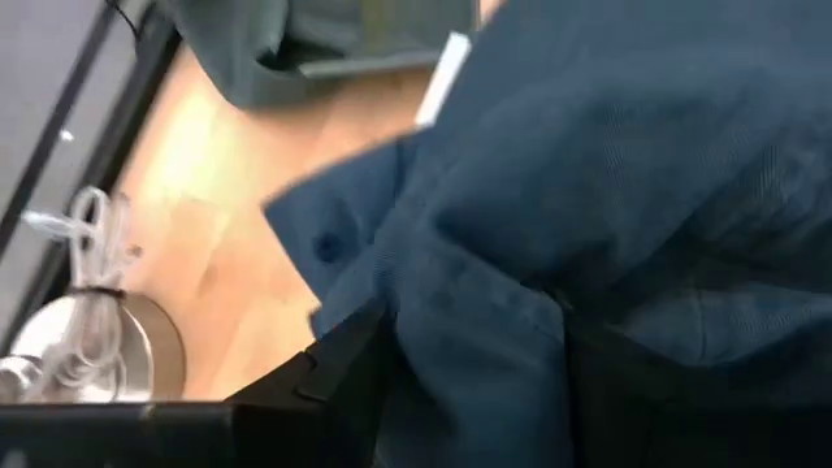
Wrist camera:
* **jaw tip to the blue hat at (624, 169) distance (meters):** 0.052
